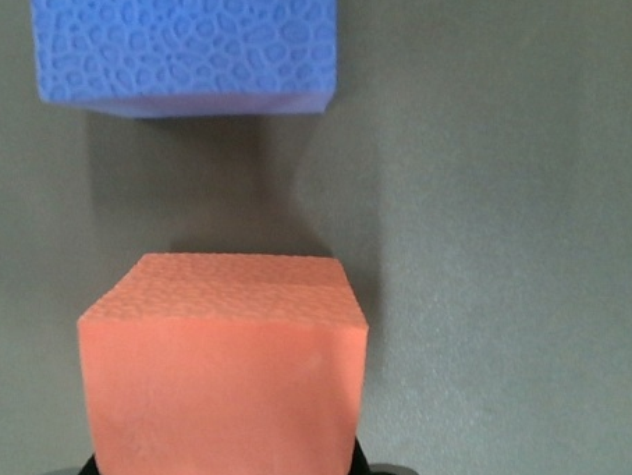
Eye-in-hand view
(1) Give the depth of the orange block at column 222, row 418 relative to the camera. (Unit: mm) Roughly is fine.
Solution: Approx. 106mm.
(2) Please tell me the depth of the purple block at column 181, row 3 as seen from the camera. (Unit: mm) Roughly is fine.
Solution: Approx. 98mm.
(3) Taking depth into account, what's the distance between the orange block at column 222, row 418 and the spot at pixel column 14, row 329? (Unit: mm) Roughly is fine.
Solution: Approx. 104mm.
